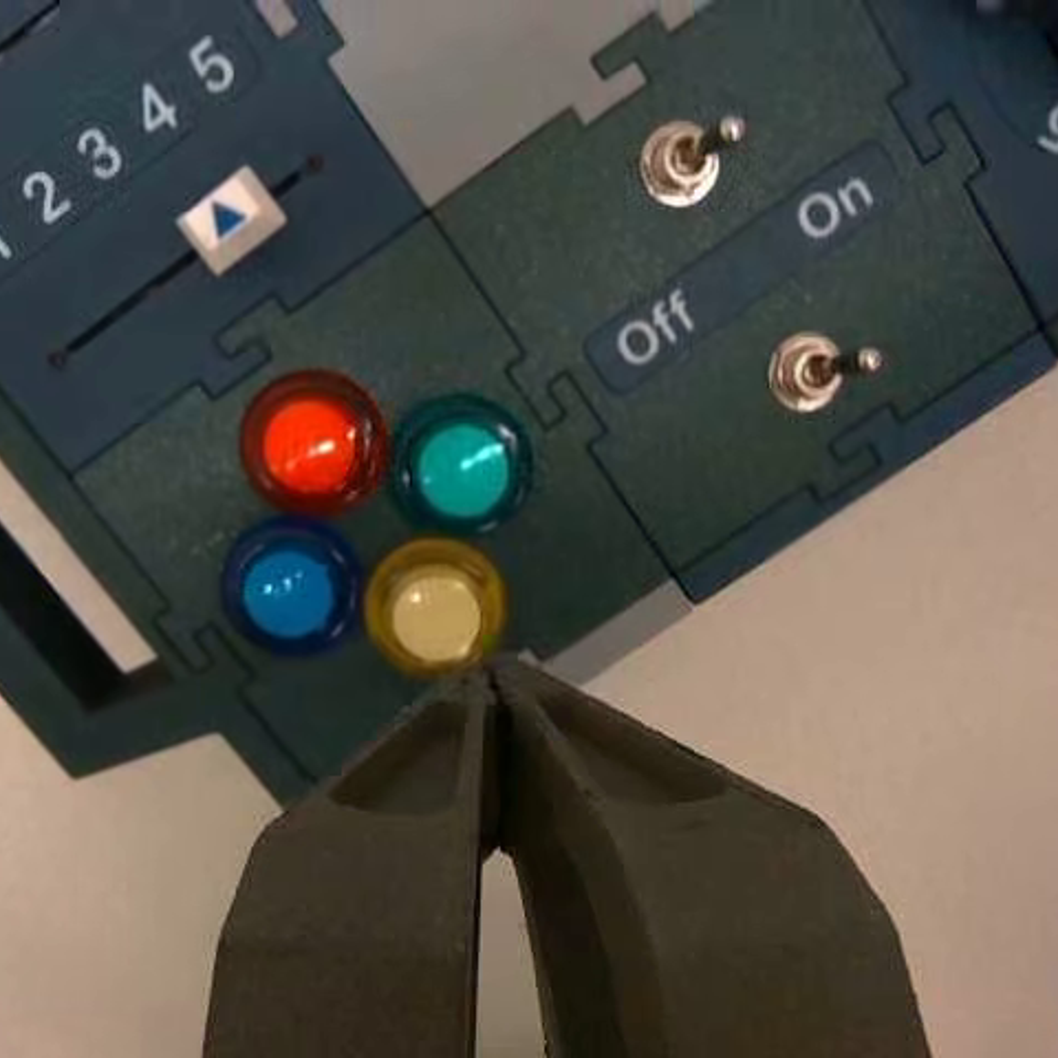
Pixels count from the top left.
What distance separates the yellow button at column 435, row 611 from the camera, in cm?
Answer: 21 centimeters
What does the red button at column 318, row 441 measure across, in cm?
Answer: 3 centimeters
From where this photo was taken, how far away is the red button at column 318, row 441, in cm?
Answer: 20 centimeters
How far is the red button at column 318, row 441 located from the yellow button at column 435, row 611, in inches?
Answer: 2 inches
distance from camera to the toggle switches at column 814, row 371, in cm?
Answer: 21 centimeters
